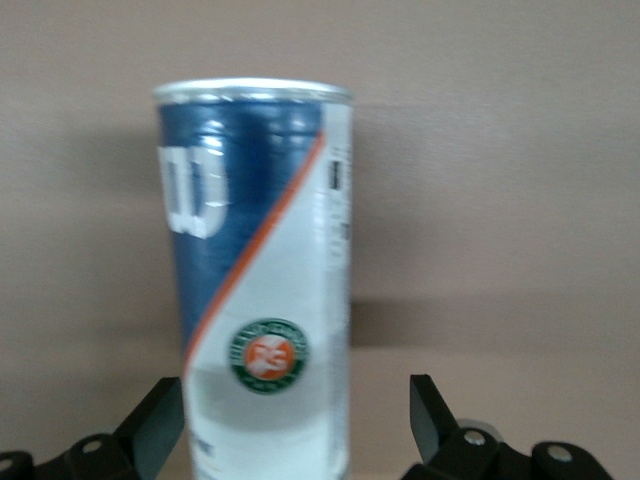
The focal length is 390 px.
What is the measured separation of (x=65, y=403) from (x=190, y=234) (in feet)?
0.554

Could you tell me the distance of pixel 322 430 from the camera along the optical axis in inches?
5.71

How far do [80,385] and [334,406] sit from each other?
6.14 inches

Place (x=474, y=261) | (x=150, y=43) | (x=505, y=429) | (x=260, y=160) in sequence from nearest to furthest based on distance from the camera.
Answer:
(x=260, y=160), (x=150, y=43), (x=474, y=261), (x=505, y=429)

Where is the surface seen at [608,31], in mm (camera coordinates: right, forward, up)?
(125, 168, 92)

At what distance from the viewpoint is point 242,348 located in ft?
0.421

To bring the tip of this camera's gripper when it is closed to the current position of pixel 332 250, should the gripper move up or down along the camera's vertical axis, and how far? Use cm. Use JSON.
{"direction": "up", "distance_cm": 5.7}

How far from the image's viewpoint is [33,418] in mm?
220

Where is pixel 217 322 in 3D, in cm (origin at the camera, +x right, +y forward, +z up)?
(-3.4, 12.7, -2.7)

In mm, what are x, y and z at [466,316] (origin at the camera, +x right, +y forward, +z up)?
(76, 202, -39)

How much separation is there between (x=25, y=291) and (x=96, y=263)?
0.141ft

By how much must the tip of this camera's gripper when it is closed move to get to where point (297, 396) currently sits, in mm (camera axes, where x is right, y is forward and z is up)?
(2, -28, 5)

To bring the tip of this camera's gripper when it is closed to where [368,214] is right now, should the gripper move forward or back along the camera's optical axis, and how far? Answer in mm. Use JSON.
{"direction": "forward", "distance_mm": 25}

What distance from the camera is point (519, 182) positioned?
0.185 m

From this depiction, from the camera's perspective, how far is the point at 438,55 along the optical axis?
0.171 meters

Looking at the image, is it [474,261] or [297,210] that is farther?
[474,261]

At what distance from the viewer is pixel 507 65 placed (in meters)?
0.171

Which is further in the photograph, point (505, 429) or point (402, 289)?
point (505, 429)

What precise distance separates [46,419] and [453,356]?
0.233 m

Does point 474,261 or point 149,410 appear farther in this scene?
point 474,261

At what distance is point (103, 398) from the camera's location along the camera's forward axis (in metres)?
0.216

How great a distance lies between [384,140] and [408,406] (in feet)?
0.477

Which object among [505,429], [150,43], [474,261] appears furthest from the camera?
[505,429]

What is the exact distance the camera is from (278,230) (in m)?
0.121

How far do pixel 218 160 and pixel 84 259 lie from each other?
0.418ft

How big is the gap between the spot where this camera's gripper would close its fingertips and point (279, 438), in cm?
2.9

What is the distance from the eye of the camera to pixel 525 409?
217 mm
